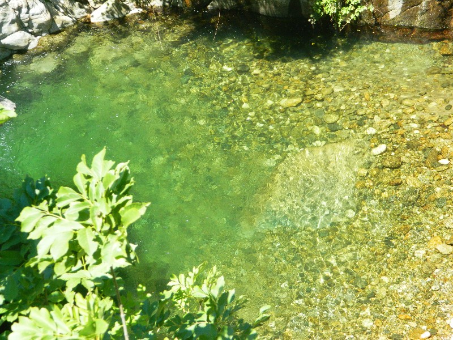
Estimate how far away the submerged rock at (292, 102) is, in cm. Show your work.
Edges: (279, 103), (302, 101)
Actual span ≈ 35.5 cm
Span in the image = √((302 − 279)² + (103 − 101)²) = 23 px
Focal length ≈ 390 px
Distance from the camera = focal length × actual span ÷ span in the image = 390 × 35.5 ÷ 23 = 602.0 cm
